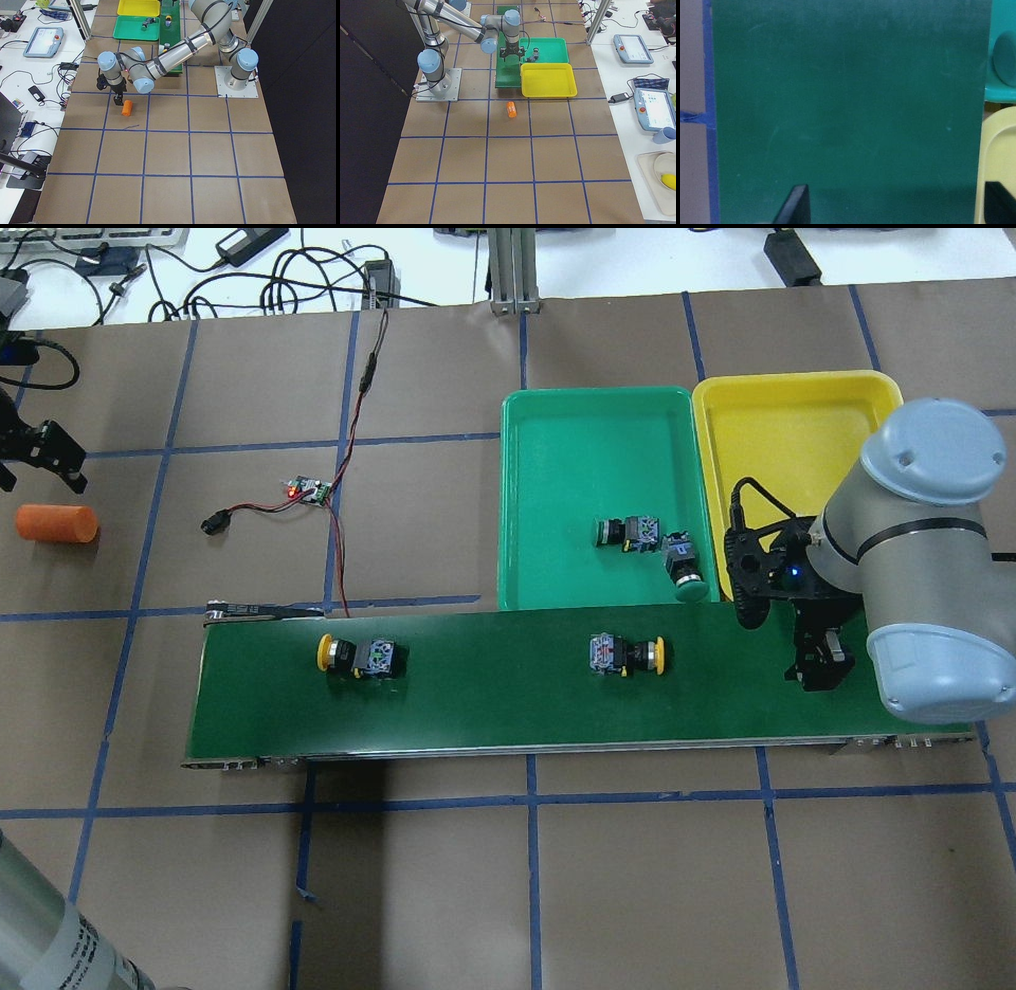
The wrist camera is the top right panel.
finger-to-green cap at (1011,58) gap:
12 cm
